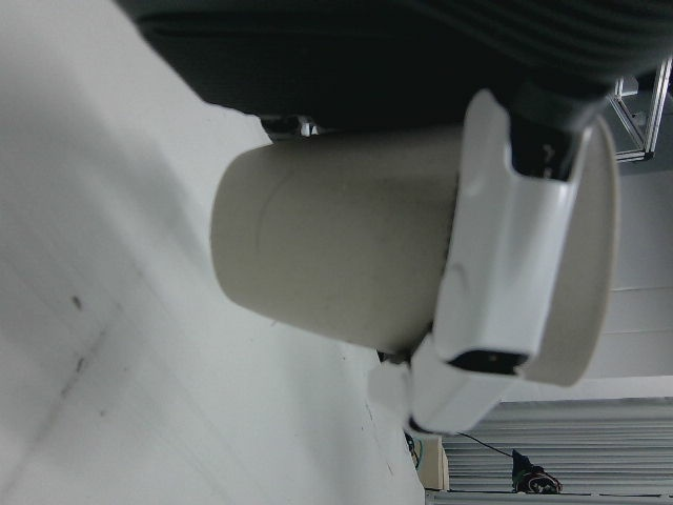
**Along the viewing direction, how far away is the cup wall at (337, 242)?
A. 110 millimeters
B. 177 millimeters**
A. 110 millimeters

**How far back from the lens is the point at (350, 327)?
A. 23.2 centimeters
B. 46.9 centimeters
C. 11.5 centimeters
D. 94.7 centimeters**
C. 11.5 centimeters

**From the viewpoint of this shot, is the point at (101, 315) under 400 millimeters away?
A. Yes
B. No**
A. Yes

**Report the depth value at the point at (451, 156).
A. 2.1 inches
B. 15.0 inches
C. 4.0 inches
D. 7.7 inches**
C. 4.0 inches

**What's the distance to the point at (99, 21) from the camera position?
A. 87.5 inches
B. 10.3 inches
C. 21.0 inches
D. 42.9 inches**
B. 10.3 inches

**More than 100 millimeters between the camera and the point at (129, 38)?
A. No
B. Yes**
B. Yes

